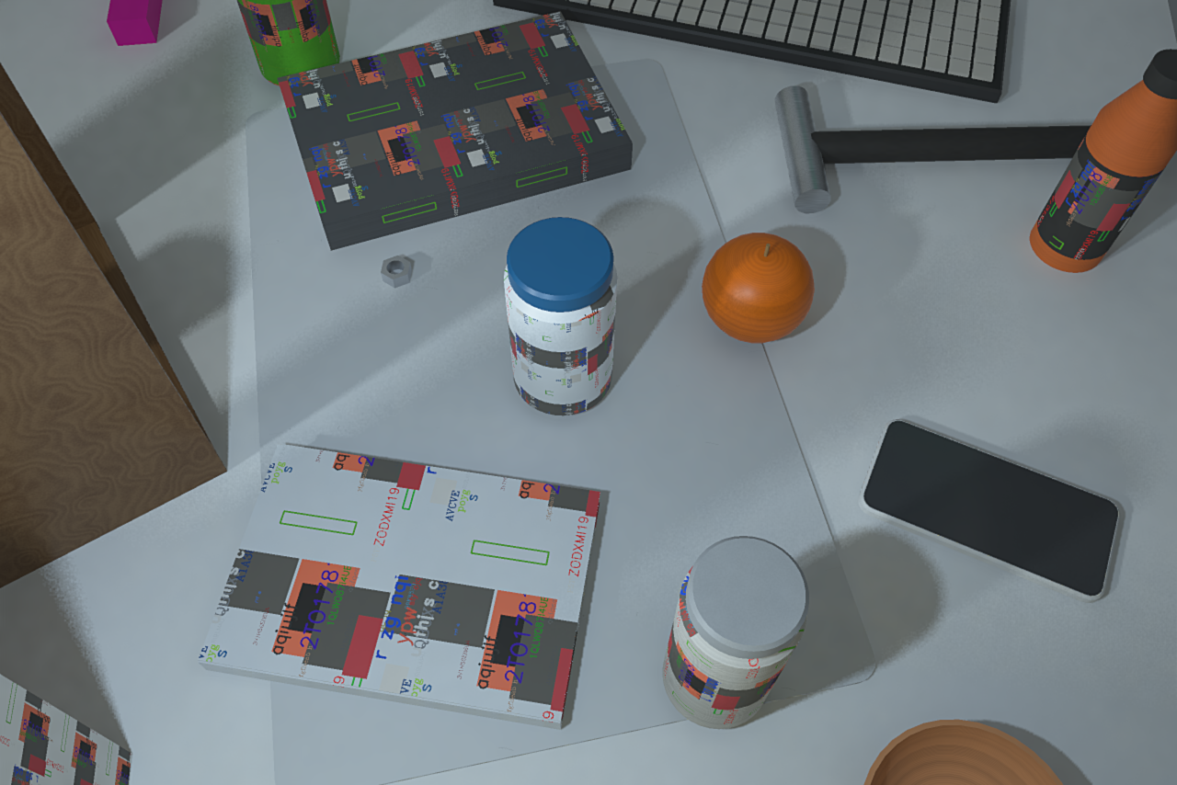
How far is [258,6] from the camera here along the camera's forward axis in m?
0.76

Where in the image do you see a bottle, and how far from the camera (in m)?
(1111,171), 0.660 m

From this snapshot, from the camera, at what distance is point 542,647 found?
0.57 m

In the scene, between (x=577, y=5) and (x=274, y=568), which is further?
(x=577, y=5)

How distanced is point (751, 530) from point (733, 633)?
7.16 inches

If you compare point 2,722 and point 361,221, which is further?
point 361,221

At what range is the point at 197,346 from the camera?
700mm

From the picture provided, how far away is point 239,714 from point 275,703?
2.1cm

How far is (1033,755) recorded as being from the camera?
530mm

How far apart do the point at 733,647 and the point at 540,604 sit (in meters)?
0.16

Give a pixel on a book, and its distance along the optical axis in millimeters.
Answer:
[408,585], 591 millimeters

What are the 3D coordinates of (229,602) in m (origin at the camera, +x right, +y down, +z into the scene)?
(-0.206, 0.121, 0.585)

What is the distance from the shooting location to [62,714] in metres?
0.48

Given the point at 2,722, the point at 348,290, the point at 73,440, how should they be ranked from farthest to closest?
the point at 348,290 → the point at 73,440 → the point at 2,722

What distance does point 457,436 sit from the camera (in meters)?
0.66

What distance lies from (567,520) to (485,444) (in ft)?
0.27

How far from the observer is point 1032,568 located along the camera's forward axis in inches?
24.06

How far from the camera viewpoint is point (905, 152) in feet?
2.56

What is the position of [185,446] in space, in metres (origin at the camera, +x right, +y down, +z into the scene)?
(-0.241, 0.032, 0.607)
